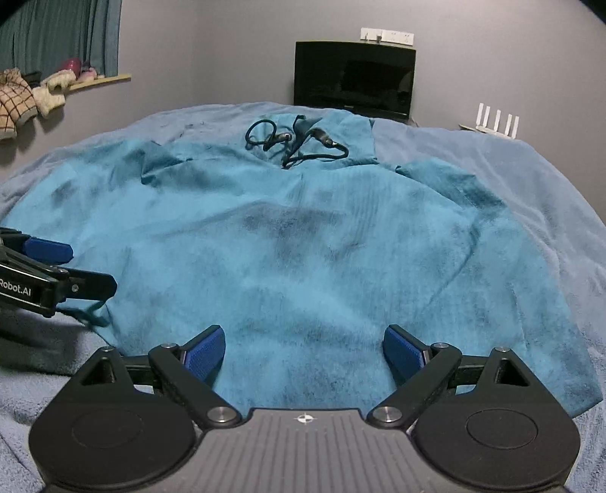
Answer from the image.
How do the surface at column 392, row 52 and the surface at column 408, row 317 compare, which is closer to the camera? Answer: the surface at column 408, row 317
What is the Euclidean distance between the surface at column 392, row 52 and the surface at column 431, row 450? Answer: approx. 176.6 centimetres
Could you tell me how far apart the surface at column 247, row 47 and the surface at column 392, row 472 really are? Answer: approx. 241.3 centimetres
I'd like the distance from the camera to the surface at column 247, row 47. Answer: approx. 167.3 centimetres
